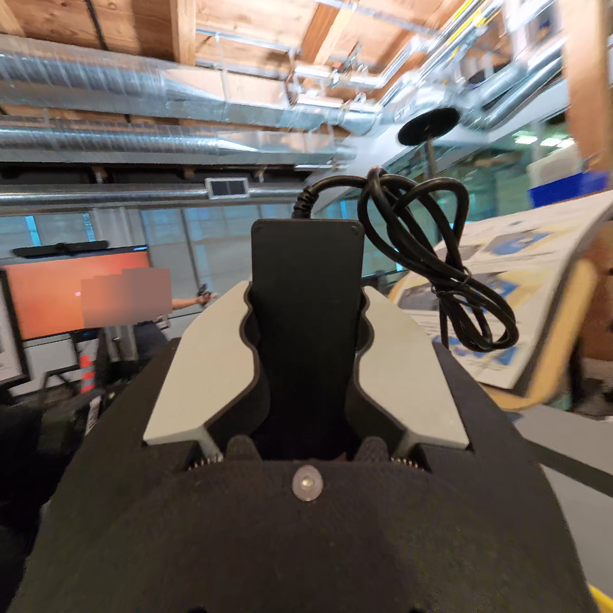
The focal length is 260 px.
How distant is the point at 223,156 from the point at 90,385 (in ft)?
9.52

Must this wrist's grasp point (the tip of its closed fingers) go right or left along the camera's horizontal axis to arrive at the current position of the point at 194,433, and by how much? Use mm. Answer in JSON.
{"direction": "left", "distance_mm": 27}

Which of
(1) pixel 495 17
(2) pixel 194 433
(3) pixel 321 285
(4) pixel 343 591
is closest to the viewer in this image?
(4) pixel 343 591

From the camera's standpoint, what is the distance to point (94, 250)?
315.9 centimetres

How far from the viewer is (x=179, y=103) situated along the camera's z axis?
7.852ft

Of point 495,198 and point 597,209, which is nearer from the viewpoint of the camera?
point 597,209

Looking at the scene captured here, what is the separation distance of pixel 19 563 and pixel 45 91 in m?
3.15

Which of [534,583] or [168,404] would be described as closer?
[534,583]

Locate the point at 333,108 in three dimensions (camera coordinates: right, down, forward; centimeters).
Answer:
(29.8, -220.8, 287.2)

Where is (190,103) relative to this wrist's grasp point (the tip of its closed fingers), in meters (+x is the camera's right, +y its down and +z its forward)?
(-1.095, -1.900, 2.274)

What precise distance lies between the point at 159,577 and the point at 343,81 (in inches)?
142.84

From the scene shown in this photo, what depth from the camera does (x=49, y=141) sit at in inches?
98.81

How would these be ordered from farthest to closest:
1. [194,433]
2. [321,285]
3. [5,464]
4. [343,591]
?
1. [5,464]
2. [321,285]
3. [194,433]
4. [343,591]

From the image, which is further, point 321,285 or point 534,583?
point 321,285

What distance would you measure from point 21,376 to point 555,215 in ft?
4.11

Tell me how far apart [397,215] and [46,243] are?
5.79 meters

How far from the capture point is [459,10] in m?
2.29

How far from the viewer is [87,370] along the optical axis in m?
2.45

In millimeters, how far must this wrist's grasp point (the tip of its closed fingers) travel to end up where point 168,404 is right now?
92

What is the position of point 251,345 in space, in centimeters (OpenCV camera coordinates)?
(-1.8, 1.3, 8.6)

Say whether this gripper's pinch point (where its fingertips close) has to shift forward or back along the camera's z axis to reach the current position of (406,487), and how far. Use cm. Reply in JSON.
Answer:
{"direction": "back", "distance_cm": 9.5}

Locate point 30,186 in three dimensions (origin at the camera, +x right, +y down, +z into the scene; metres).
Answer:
(-3.706, -1.616, 3.457)

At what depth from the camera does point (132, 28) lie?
7.295 ft

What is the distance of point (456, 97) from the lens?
2834 mm

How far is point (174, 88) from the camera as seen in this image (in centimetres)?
224.9

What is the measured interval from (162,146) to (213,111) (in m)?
0.77

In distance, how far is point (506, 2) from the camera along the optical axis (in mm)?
1898
